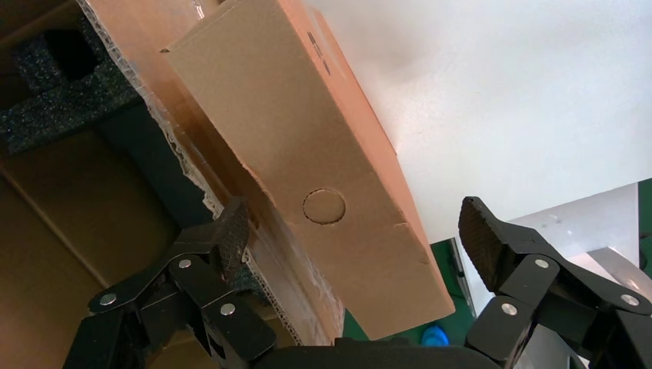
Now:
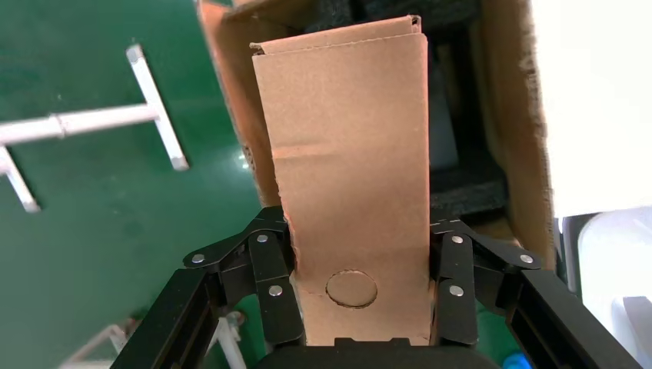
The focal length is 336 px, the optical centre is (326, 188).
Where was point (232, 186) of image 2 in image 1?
hidden
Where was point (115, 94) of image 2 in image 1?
out of view
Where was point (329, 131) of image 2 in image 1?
moved
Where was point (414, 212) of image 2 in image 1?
moved
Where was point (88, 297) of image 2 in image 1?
out of view
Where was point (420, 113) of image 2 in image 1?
moved
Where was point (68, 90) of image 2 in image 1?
out of view
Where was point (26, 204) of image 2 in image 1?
out of view
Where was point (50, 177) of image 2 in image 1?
out of view
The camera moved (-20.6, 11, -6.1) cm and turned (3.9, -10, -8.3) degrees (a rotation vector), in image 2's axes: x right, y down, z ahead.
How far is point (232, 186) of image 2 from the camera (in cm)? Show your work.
In image 1: hidden, so can't triangulate
Depth by eye ≈ 119.7 cm
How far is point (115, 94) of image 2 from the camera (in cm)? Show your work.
In image 1: out of view, so can't triangulate
Depth by eye ≈ 112.1 cm
